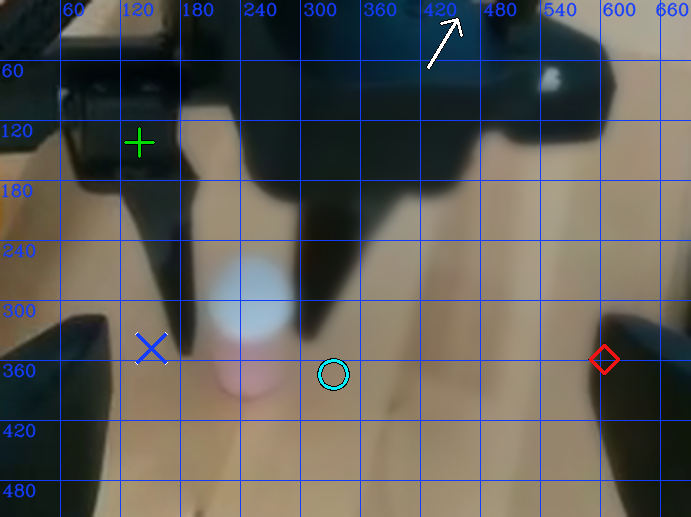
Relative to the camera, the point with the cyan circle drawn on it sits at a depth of 341 millimeters.
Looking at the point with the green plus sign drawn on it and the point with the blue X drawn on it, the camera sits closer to the point with the green plus sign drawn on it.
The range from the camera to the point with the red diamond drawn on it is 106 millimeters.
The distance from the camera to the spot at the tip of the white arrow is 187 millimeters.
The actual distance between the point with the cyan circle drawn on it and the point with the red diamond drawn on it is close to 239 millimeters.
